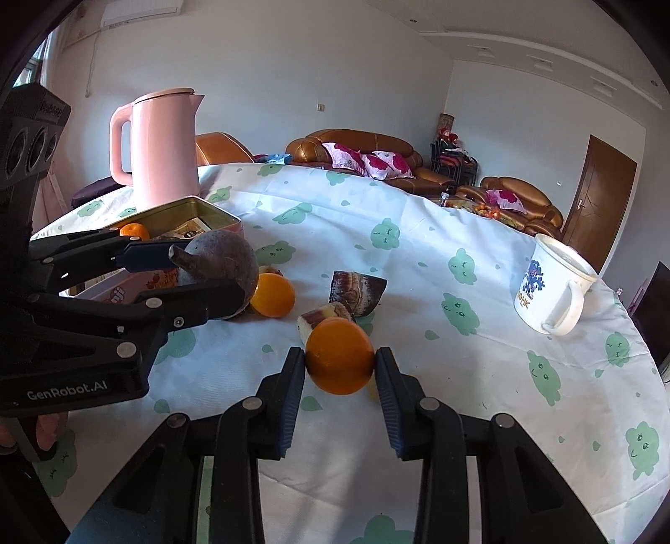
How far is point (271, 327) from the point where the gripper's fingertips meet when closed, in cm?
9.1

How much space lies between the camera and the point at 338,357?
0.371ft

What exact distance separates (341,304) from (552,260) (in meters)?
0.234

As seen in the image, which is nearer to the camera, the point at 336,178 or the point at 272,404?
the point at 272,404

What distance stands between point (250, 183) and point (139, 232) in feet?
0.793

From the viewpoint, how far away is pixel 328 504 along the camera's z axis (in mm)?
101

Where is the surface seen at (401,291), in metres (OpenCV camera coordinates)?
(0.066, 0.004, 0.263)

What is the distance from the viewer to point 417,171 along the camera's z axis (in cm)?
311.7

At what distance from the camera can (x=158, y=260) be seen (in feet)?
0.416

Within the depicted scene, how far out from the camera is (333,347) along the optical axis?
116 millimetres

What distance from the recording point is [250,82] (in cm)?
181.2

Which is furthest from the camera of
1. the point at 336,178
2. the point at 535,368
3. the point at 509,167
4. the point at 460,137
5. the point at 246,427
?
the point at 460,137

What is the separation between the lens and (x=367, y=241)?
349mm

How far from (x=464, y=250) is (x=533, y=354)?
0.599 feet

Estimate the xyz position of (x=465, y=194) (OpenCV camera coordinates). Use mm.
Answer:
(1669, -1234, 2926)

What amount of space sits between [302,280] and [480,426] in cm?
21.7

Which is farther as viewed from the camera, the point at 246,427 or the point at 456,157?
the point at 456,157

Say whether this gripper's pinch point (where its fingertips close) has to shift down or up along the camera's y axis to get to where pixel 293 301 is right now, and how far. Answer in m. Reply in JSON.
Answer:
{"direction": "up", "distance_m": 0.026}

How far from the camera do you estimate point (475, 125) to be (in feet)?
10.373

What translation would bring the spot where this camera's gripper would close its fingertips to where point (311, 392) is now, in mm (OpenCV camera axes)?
(-19, 33, 31)

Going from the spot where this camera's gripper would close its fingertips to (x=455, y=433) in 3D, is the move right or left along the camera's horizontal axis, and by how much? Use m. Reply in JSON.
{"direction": "right", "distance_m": 0.033}

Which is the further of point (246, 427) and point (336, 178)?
point (336, 178)

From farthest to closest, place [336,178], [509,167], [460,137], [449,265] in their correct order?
[460,137]
[509,167]
[336,178]
[449,265]

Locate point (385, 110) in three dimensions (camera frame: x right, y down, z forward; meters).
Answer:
(0.644, -2.452, 2.893)

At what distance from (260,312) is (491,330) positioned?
22.6 cm

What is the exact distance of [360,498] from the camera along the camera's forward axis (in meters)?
0.105

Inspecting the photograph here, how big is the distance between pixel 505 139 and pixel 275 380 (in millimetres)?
4485
